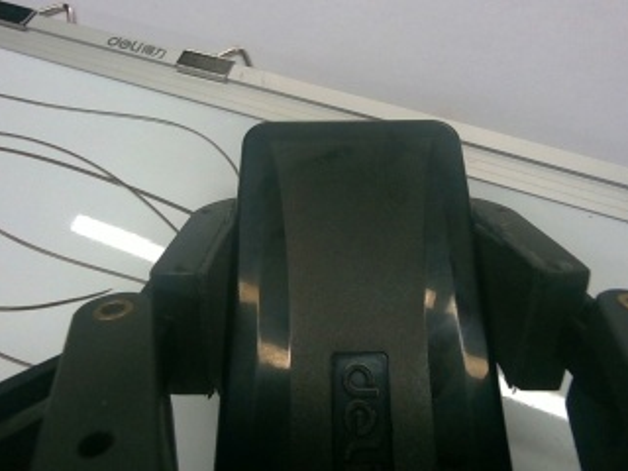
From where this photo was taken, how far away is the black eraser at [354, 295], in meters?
0.078 m
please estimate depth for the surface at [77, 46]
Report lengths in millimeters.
149 mm
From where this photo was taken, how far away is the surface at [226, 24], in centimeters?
16.7 cm
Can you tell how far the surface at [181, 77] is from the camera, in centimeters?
14.2 cm
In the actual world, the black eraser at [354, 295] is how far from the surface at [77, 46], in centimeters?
13.8 cm
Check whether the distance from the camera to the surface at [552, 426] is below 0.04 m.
no
